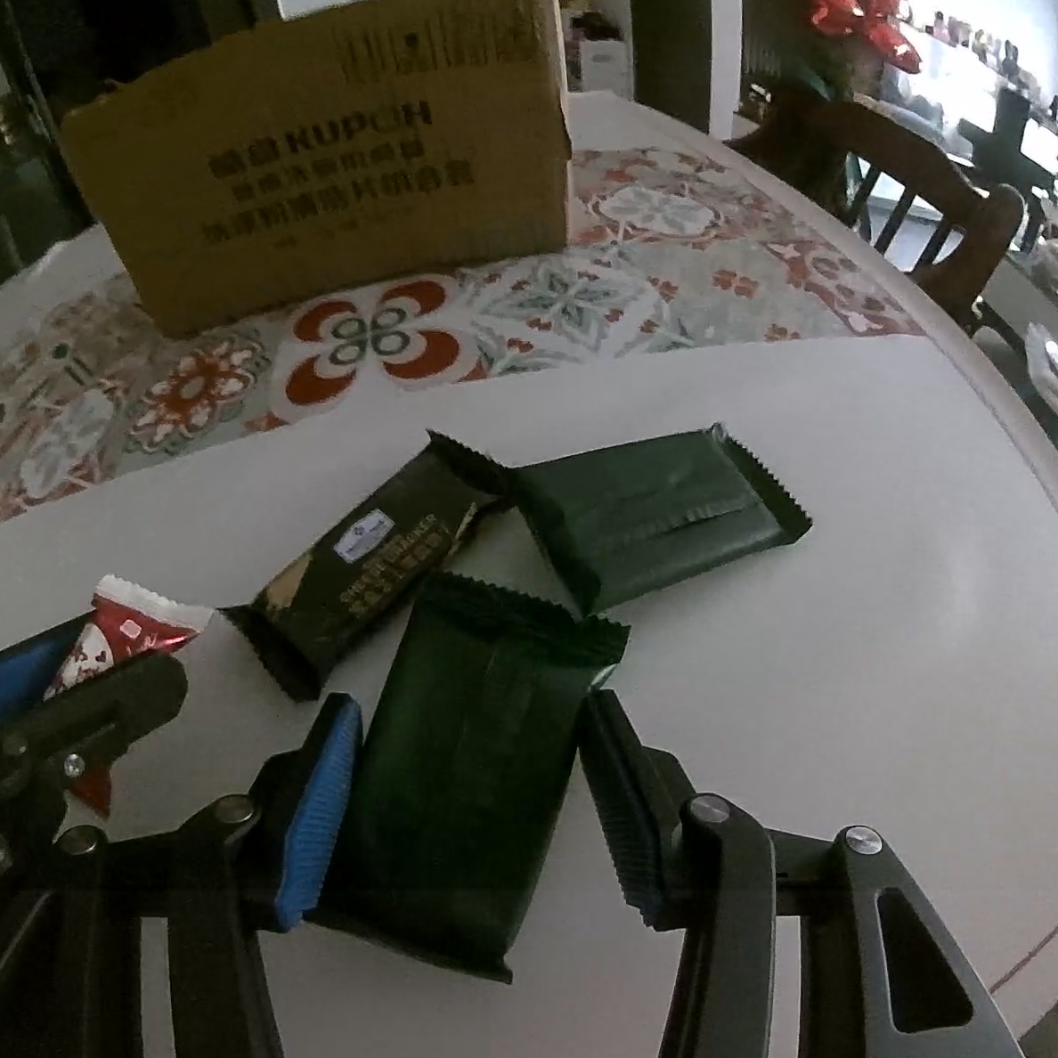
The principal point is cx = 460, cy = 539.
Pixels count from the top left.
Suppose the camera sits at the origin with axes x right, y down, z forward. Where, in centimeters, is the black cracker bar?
(-3.0, 0.2, 15.4)
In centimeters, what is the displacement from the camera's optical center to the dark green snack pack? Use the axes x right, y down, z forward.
(0.1, 4.3, 10.3)
